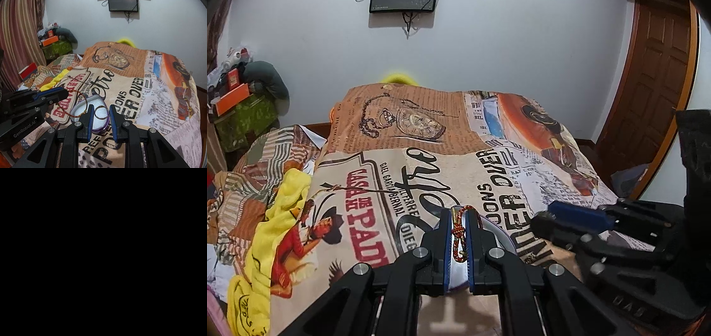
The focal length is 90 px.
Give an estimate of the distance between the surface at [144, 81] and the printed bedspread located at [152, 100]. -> 10.1 centimeters
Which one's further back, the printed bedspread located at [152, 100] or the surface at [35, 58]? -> the surface at [35, 58]
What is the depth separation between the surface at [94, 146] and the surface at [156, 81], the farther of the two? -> 17.3 centimeters
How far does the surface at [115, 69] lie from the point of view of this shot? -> 42.5 centimeters
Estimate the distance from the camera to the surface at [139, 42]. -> 108.1 centimeters
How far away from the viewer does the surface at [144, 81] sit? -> 31.6 centimeters
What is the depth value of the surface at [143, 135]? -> 6.2 centimeters
